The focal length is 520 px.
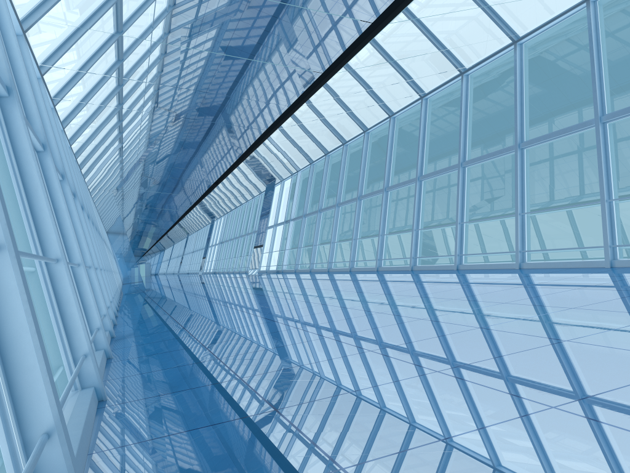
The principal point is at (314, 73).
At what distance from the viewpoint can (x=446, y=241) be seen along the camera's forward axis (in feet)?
126

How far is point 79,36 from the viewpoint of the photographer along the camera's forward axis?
26.2 feet

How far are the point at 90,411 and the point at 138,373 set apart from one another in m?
1.43

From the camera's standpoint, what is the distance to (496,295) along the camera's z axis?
243 inches

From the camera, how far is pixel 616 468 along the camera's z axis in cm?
168

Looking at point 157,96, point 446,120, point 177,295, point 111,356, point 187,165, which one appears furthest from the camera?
point 446,120

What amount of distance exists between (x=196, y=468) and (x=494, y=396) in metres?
1.42

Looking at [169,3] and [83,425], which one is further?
[169,3]

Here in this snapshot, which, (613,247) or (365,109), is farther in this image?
(365,109)

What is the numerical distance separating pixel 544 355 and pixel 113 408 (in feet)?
8.86

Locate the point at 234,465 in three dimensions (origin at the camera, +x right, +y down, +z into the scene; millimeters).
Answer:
(-328, 1587, 2115)

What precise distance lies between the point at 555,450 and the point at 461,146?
422 inches

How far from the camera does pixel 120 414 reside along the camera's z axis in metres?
3.10

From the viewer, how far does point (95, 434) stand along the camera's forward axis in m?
2.78

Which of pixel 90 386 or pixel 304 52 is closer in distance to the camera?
pixel 90 386

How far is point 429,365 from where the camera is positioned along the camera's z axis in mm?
3314

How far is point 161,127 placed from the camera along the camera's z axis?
1256 cm

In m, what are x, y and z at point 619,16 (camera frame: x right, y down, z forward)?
(31.72, -6.01, 54.32)

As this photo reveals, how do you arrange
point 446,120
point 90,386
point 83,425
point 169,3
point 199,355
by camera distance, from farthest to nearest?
point 446,120 > point 169,3 > point 199,355 > point 90,386 > point 83,425

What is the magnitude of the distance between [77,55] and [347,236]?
29854mm

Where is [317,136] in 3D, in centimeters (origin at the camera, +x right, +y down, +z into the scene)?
(8, 187, 1565)

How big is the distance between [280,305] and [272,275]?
13.7 meters

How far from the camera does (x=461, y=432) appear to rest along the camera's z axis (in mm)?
2143
